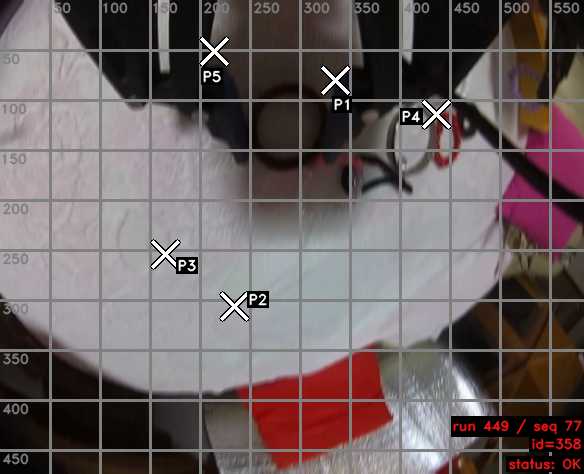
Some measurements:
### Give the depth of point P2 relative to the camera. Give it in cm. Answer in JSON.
{"answer_cm": 20.0}

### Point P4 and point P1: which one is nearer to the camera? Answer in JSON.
{"answer": "point P1"}

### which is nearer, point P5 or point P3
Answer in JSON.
{"answer": "point P5"}

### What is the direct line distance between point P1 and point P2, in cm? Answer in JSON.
{"answer_cm": 20.5}

